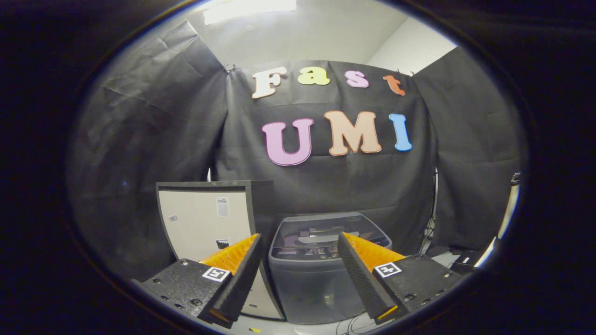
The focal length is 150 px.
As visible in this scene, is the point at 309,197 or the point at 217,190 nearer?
the point at 217,190

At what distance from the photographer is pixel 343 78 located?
0.813m

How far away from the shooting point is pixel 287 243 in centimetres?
43.1

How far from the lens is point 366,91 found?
80.3cm

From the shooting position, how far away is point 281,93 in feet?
2.635

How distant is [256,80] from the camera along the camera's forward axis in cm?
81.8

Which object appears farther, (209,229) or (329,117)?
(329,117)

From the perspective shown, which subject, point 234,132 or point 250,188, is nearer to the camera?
point 250,188

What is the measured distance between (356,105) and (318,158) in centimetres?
45.1

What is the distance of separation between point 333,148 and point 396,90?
789 mm

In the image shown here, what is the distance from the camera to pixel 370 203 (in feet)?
2.573

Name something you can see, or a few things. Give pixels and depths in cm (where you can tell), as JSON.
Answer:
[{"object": "tall white appliance", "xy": [205, 223], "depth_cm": 34.3}, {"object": "white pole", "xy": [510, 204]}, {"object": "grey top-loading washing machine", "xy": [321, 274], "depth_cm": 32.7}, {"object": "dark box", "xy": [465, 260]}]

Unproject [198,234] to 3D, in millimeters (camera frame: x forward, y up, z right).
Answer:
(343, -210, -310)

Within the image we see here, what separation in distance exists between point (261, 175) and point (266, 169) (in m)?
0.045

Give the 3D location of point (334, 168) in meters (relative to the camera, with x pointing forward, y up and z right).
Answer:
(0.787, 0.030, 0.169)

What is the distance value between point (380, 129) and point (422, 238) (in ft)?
3.228

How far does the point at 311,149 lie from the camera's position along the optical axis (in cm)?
78.6

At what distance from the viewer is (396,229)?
0.783m
